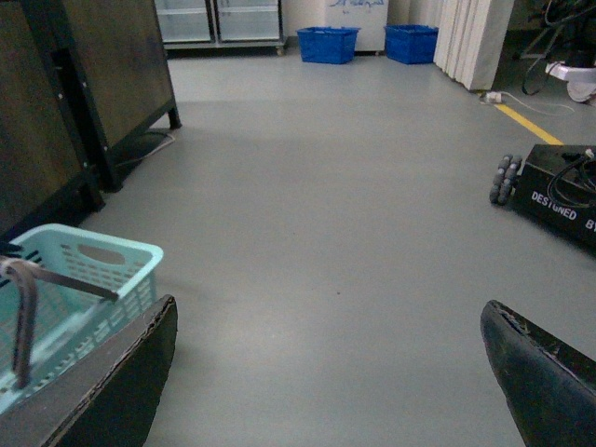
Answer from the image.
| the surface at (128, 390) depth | 3.0 in |
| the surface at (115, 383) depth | 2.8 in |
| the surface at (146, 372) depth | 3.2 in |
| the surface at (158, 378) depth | 3.4 in |
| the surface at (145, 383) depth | 3.2 in |
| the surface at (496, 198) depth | 45.1 in |
